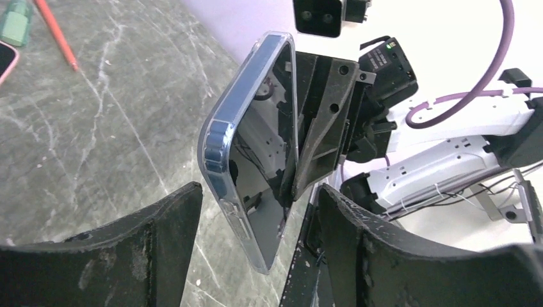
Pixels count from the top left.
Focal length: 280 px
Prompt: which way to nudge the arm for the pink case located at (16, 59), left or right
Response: Left.

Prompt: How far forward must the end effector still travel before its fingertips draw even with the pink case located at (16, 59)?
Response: 21.1 cm.

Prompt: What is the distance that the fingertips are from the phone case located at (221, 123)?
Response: 6.8 cm.

